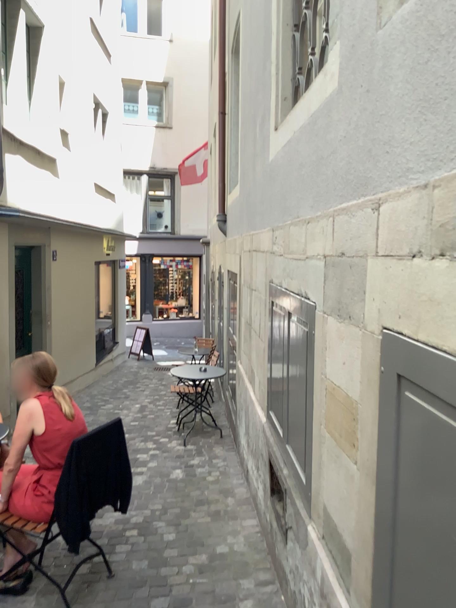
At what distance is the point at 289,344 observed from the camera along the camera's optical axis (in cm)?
244

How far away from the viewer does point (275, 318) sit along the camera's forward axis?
2848 millimetres

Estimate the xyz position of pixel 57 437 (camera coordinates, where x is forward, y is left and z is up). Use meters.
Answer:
(2.48, 0.85, -0.66)

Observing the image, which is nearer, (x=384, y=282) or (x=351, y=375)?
(x=384, y=282)

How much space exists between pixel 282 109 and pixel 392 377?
206cm

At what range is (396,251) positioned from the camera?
118 centimetres

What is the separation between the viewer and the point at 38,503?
2500mm

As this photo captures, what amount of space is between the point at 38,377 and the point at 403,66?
218 cm

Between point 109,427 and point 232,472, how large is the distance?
1914 mm

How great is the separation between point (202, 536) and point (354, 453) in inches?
78.8

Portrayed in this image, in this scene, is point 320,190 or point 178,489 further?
point 178,489

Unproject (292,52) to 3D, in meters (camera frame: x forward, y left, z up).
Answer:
(2.80, -0.35, 1.39)

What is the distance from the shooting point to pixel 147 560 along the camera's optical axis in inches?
113

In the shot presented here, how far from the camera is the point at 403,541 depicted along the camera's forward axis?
115 centimetres

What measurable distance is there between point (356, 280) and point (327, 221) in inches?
15.1

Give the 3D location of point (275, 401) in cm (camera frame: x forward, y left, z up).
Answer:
(280, -26, -55)

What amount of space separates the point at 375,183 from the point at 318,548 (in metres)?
1.32

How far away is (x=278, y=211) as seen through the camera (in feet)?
9.21

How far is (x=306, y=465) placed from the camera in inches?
80.7

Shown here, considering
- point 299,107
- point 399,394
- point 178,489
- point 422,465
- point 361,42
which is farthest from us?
point 178,489

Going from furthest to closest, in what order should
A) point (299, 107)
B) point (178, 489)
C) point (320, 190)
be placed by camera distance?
point (178, 489) > point (299, 107) > point (320, 190)

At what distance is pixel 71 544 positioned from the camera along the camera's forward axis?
2387mm
